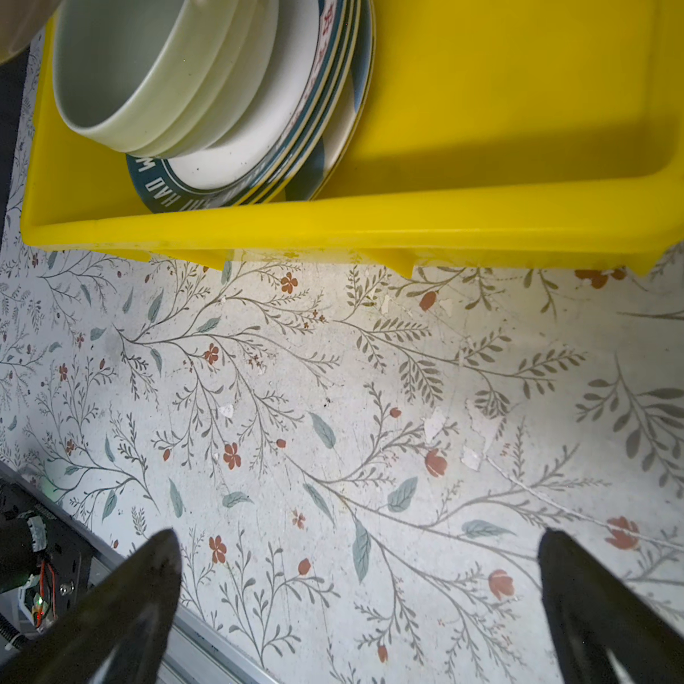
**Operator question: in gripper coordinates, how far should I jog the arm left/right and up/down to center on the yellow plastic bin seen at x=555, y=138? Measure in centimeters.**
9.1 centimetres to the right; 8.3 centimetres up

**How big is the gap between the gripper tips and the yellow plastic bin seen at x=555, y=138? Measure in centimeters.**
approx 18.1 centimetres

